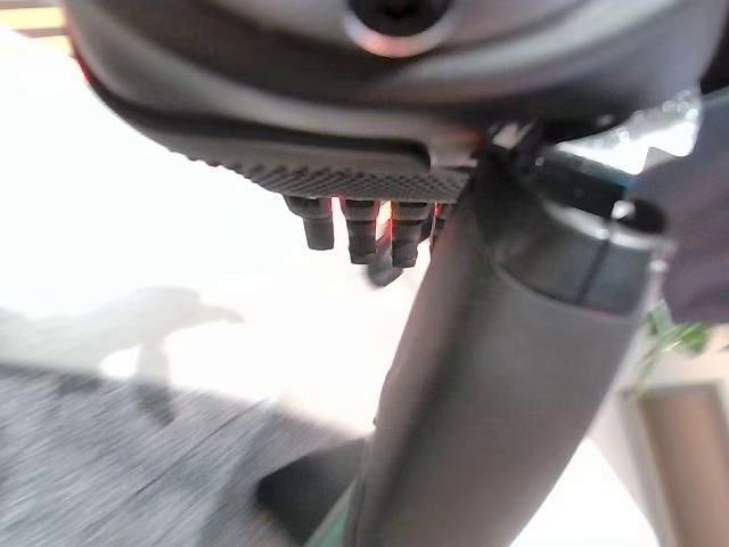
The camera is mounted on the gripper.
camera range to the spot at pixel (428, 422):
6.6 centimetres
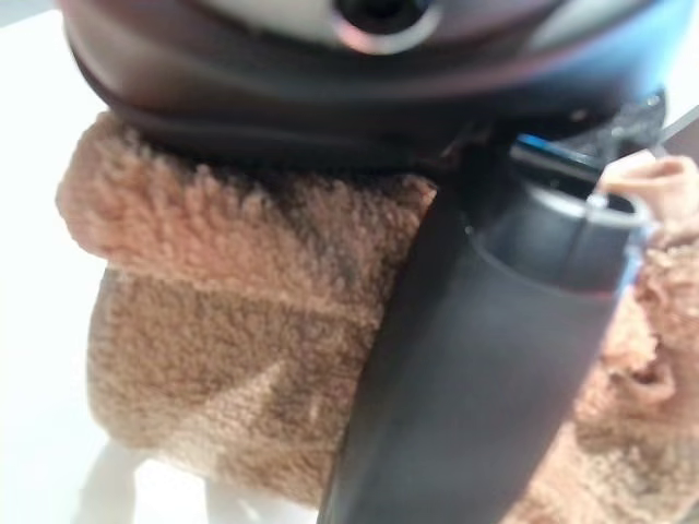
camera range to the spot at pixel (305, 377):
8.6 centimetres
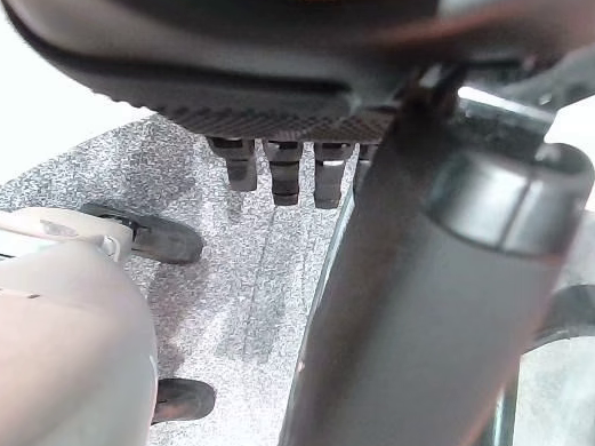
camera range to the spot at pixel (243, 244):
62.8 centimetres
